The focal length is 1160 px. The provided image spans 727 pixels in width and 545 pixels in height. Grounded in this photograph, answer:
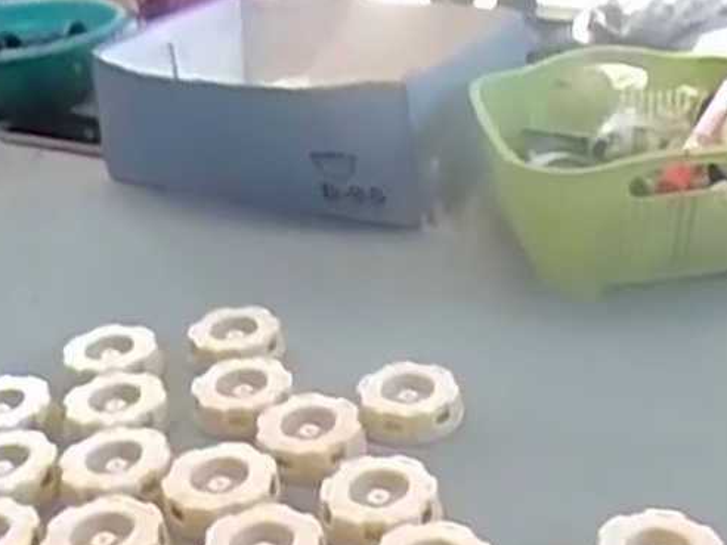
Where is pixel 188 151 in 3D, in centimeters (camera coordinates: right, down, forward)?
(-15.2, -10.5, 102.1)

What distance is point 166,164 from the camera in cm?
103.9

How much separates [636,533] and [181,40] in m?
0.784

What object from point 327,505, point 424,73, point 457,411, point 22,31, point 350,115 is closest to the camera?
point 327,505

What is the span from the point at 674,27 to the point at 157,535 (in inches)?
58.70

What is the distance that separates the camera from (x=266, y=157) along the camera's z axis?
3.216 ft

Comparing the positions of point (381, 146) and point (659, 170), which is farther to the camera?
point (381, 146)

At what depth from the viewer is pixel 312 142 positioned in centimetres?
95.6

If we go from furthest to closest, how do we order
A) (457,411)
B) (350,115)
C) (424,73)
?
(424,73) > (350,115) > (457,411)

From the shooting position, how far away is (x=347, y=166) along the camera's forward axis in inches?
37.75

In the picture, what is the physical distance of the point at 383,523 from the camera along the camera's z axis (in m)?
0.579

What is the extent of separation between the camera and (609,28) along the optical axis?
178.0 cm

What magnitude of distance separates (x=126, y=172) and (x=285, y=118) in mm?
189

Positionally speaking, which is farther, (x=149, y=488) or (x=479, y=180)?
(x=479, y=180)

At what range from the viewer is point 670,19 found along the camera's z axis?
1840 mm

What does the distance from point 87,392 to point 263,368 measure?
0.108 meters

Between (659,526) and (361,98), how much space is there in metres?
0.474

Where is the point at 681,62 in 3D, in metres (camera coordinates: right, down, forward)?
(0.261, -0.172, 0.946)

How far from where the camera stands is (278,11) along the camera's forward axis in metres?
1.193

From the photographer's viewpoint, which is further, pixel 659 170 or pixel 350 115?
pixel 350 115

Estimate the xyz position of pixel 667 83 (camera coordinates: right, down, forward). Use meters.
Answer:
(0.248, -0.154, 0.943)

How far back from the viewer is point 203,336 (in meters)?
0.773

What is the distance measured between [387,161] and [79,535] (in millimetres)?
442
